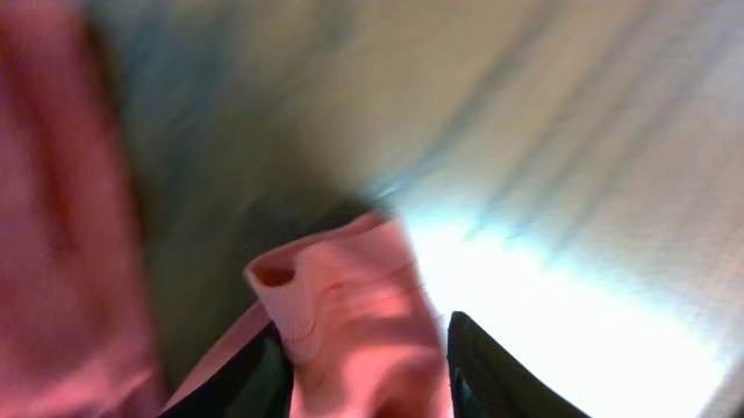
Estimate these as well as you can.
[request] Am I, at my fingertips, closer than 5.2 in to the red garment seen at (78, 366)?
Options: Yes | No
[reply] Yes
